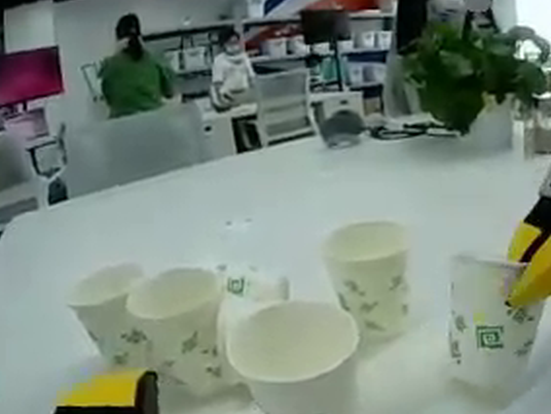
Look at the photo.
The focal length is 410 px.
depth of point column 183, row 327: 26.3 cm
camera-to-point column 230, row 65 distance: 415.5 cm
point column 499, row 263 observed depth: 20.7 cm
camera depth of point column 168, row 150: 120.9 cm
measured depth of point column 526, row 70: 70.0 cm
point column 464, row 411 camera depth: 22.5 cm
